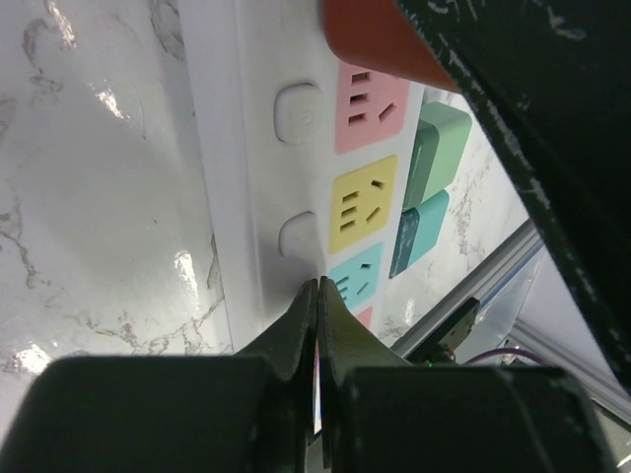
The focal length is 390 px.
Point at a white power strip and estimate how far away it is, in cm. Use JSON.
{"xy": [263, 68], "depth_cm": 9.3}
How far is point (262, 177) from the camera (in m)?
0.109
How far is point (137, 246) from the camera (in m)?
0.127
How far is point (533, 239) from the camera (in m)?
0.497
